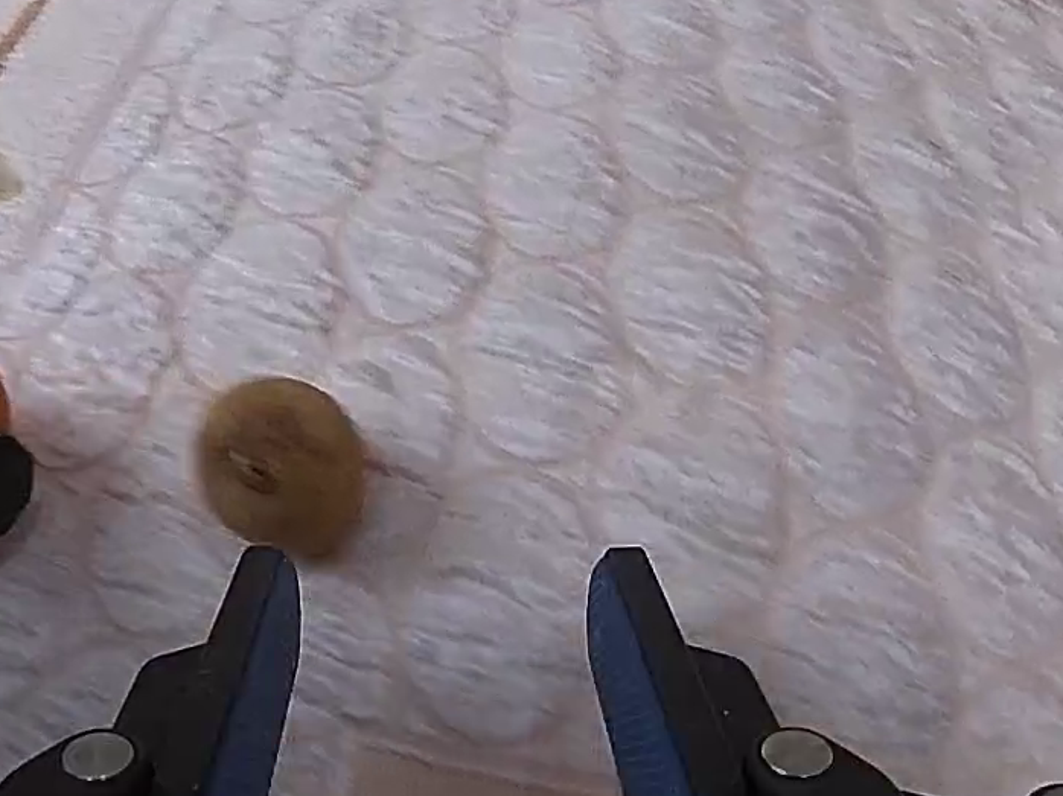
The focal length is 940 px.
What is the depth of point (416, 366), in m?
0.17
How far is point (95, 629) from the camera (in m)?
0.14
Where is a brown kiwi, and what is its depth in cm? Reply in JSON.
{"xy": [280, 451], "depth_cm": 13.9}
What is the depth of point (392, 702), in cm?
13.3
